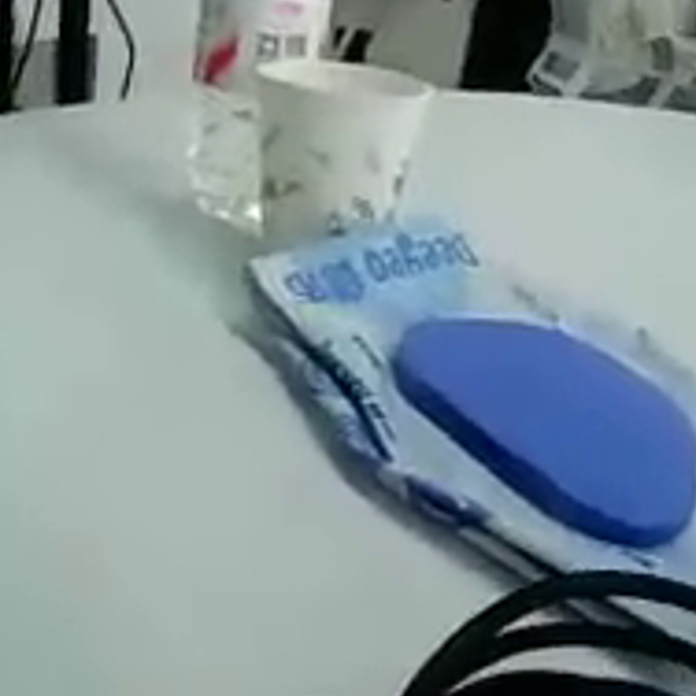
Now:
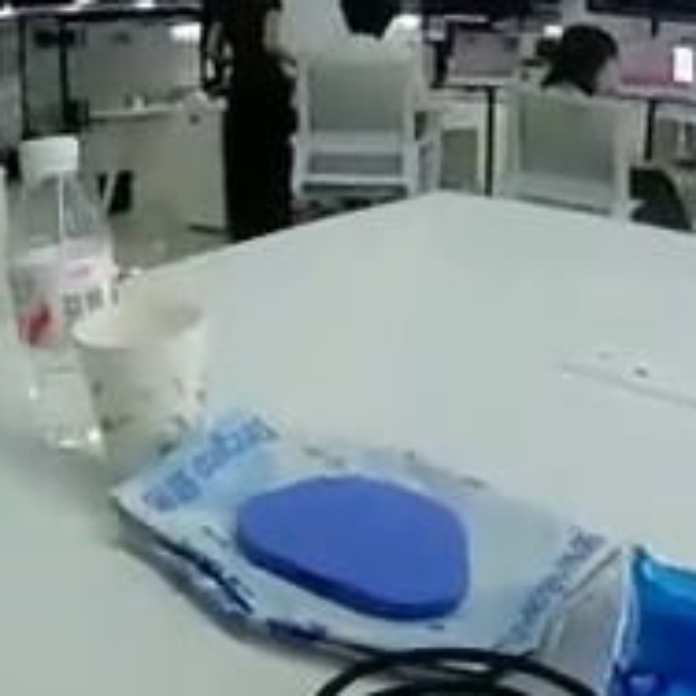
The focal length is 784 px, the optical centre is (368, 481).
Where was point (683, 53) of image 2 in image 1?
out of view
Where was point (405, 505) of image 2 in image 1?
[626, 389]
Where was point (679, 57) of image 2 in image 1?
out of view
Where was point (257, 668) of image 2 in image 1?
[382, 541]
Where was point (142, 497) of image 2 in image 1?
[286, 279]
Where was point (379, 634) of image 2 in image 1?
[561, 546]
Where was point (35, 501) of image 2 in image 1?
[156, 263]
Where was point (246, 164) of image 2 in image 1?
[488, 53]
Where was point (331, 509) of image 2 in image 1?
[529, 363]
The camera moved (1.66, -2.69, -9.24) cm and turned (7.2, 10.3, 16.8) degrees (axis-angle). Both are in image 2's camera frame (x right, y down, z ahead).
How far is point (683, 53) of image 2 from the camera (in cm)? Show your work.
In image 1: out of view, so can't triangulate
Depth by eye ≈ 266.5 cm
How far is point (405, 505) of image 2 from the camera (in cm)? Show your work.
In image 1: (626, 389)
Lens distortion: too large to triangulate
Depth by eye ≈ 35.7 cm
